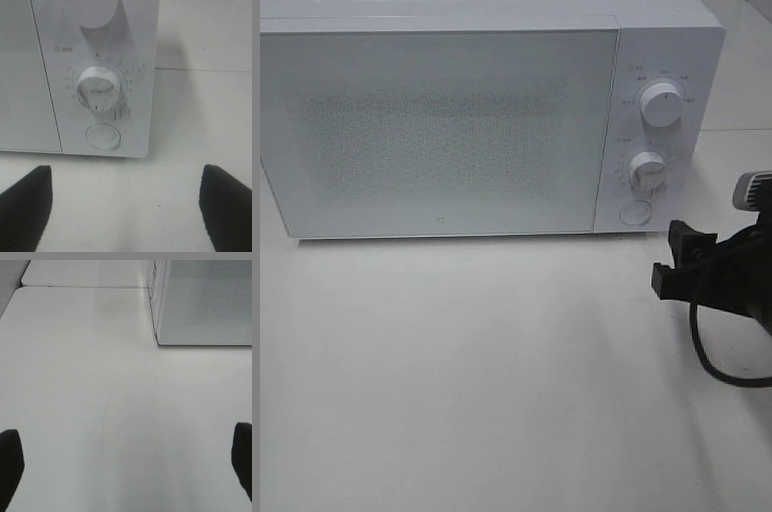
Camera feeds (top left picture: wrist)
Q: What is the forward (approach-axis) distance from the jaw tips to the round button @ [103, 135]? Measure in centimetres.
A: approximately 14.0 cm
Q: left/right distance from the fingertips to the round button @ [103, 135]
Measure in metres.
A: left 0.021 m
